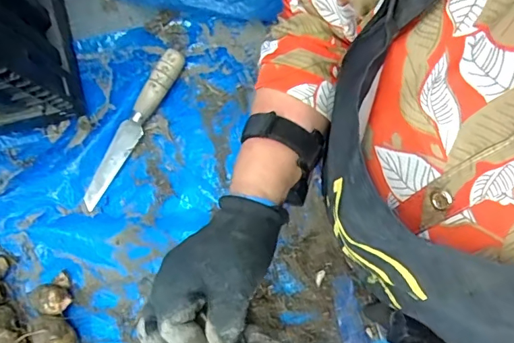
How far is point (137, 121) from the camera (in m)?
0.512
